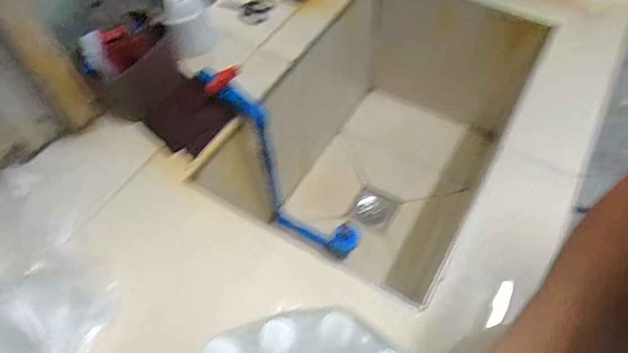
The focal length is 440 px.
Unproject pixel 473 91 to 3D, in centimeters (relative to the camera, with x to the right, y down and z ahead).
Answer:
(48.6, -25.8, 135.6)

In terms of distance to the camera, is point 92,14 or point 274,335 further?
point 92,14

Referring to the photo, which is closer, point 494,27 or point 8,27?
point 8,27

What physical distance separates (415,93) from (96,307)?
1.12 metres

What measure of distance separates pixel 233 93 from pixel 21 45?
309 mm

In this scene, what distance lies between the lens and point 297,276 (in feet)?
2.05

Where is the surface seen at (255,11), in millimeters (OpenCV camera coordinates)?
(-127, -360, 969)

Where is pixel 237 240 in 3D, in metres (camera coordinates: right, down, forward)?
(-0.111, 0.094, 0.647)

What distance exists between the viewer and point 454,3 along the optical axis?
101.2 cm

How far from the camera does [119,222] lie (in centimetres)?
64.2

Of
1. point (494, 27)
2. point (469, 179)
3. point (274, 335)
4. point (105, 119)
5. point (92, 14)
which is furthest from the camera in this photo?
point (469, 179)

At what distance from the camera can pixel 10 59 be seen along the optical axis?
623 mm

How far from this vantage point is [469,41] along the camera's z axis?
3.794 feet

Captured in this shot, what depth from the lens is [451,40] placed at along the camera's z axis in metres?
1.17

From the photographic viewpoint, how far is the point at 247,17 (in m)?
0.96

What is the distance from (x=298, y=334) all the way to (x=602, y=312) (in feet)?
0.77

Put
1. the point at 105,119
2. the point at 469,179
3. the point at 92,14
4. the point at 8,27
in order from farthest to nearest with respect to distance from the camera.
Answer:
the point at 469,179, the point at 105,119, the point at 92,14, the point at 8,27

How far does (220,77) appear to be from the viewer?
0.75 meters

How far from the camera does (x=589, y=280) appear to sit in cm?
31.2

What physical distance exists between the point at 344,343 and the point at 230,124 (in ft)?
1.67

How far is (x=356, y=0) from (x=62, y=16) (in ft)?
2.15

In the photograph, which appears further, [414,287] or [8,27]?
[414,287]

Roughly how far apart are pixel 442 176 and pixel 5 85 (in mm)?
969
